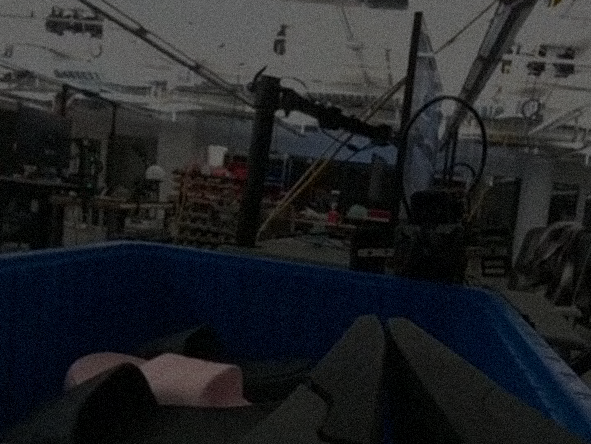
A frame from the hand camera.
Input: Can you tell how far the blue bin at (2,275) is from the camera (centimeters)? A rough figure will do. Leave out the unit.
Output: 44
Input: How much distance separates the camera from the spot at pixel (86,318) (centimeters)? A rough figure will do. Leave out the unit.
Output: 55
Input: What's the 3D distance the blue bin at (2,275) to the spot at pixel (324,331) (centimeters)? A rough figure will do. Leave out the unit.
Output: 32
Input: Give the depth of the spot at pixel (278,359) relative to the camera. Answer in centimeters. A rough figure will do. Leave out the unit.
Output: 61
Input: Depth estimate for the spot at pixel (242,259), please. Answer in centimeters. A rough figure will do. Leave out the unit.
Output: 61
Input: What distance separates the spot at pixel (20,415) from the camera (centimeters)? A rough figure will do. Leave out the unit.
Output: 47
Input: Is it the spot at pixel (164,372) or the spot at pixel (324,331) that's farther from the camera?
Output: spot at pixel (324,331)
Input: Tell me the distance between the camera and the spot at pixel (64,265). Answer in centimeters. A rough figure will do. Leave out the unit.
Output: 52
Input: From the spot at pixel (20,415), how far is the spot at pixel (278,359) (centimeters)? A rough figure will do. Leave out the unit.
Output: 26
